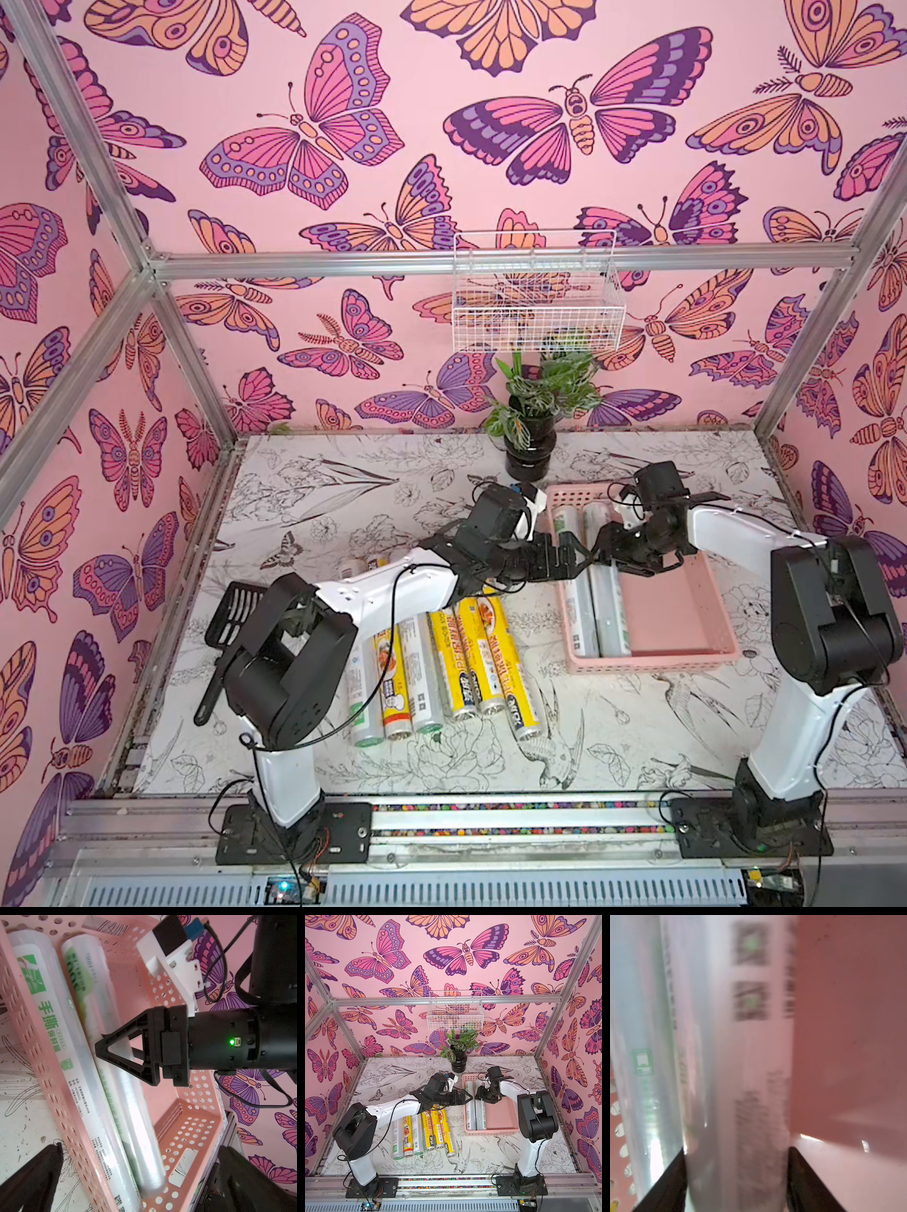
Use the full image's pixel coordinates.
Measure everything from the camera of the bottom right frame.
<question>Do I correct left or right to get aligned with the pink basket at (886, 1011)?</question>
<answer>right</answer>
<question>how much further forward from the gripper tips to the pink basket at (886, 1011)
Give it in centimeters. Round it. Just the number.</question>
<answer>2</answer>
